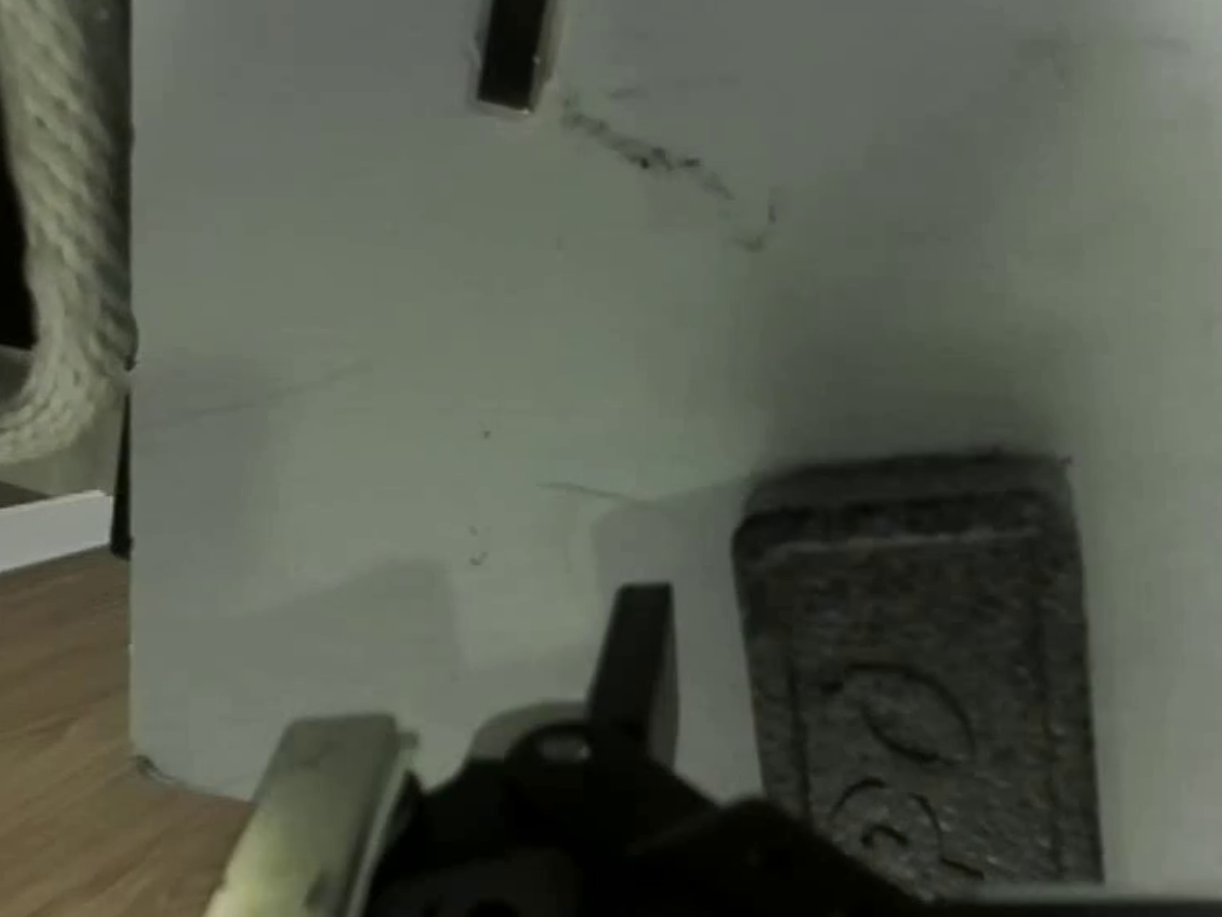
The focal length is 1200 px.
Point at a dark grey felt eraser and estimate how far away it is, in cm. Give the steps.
Pixel: (917, 649)
Edge pixels: (752, 693), (1086, 661)
Span in pixels = √((1086 − 752)² + (693 − 661)²) = 336 px
Actual span ≈ 4.9 cm
Distance from the camera = focal length × actual span / span in pixels = 1200 × 4.9 / 336 = 17.5 cm
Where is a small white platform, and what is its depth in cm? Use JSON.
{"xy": [401, 387], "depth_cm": 21.1}
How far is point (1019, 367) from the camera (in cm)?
19.2
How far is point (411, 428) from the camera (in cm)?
21.2
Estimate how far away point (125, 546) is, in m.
0.24
